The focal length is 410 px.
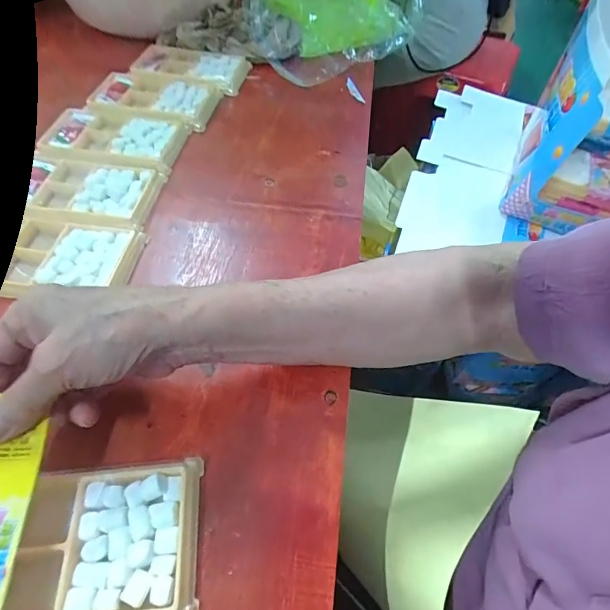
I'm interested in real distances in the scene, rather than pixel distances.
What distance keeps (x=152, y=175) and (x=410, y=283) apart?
0.883 feet

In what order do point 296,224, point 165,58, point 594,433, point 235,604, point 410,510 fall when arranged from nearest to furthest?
1. point 235,604
2. point 594,433
3. point 410,510
4. point 296,224
5. point 165,58

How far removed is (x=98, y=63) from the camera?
520 mm

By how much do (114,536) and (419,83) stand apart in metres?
1.059

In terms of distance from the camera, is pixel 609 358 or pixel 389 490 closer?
pixel 609 358

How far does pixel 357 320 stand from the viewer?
0.245m

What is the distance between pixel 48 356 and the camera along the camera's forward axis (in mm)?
197

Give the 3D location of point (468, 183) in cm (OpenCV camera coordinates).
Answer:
(18.5, -13.7, 46.1)

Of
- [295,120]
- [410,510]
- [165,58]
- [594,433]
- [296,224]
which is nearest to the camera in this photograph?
[594,433]

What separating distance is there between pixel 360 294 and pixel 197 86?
1.232ft

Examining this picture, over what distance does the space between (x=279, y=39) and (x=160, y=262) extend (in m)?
0.353

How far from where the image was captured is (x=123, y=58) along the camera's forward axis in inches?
21.05

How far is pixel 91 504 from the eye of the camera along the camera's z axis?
0.737 ft

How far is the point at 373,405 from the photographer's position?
1.412ft

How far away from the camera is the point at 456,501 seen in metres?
0.321

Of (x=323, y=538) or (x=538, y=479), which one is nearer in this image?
(x=323, y=538)

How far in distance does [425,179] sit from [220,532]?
15.73 inches

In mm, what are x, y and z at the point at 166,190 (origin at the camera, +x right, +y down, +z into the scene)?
(-132, -109, 390)

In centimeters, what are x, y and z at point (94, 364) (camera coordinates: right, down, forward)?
(-10.4, 2.9, 20.1)

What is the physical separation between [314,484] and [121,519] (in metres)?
0.107

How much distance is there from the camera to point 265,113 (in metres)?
0.461

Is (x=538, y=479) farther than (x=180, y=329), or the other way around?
(x=538, y=479)

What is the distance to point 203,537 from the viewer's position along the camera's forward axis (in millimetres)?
227
